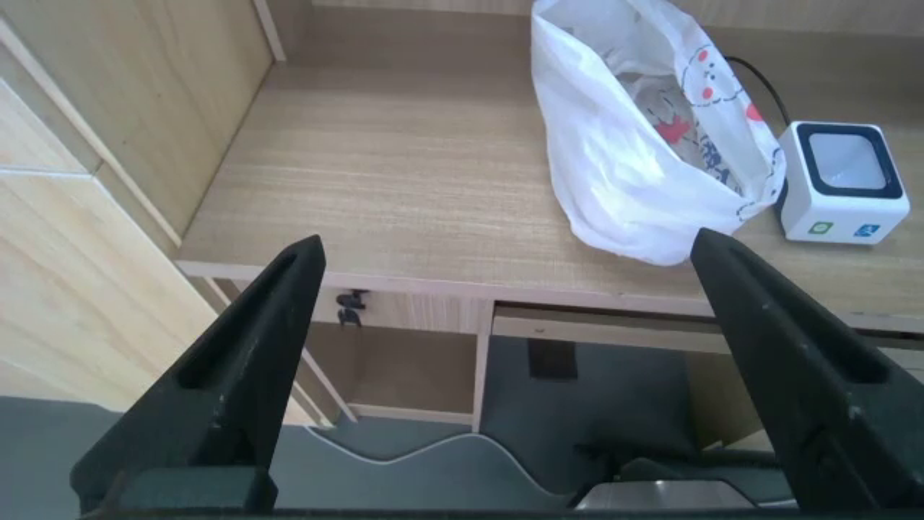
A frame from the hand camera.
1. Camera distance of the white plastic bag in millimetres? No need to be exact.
From the viewpoint of this photo, the white plastic bag is 382 mm away.
